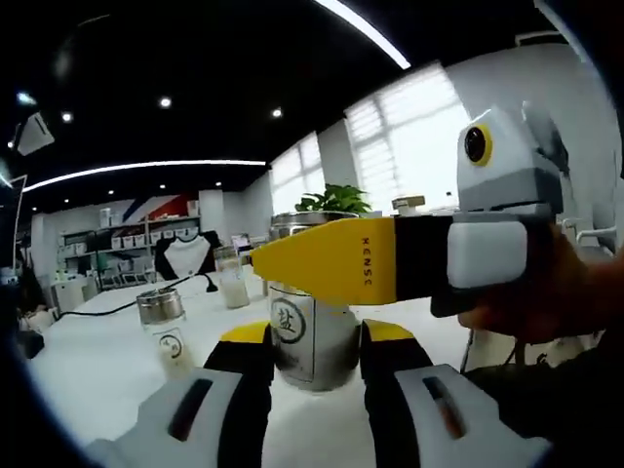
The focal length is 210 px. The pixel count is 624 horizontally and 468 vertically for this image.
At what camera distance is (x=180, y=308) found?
0.136 m

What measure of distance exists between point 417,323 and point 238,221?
18.101ft

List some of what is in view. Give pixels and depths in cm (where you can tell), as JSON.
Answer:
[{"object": "smaller shaker jar", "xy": [164, 327], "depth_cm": 11.4}, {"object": "green potted plant", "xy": [330, 200], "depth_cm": 101.2}, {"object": "seasoning bottle", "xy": [310, 336], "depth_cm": 8.7}, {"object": "black cable", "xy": [120, 308]}, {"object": "white table", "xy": [88, 361]}]

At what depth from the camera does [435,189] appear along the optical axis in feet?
6.649

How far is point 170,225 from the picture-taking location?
395.1cm

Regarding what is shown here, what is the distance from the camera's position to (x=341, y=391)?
0.377 feet

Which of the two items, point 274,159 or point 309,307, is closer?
point 309,307

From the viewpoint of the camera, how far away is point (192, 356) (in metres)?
0.126

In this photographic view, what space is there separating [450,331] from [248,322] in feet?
0.895

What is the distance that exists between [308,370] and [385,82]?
3084 mm

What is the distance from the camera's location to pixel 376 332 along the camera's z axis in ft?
0.289

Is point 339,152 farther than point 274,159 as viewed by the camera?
No

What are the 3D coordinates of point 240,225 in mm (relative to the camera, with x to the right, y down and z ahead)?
(-2096, -167, 5222)

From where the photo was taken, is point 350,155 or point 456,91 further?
point 350,155

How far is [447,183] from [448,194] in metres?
1.275

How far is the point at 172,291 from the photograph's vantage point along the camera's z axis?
13.5 cm

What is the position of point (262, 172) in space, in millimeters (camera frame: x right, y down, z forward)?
(-1330, -1428, 4626)

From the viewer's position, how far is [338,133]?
2860mm
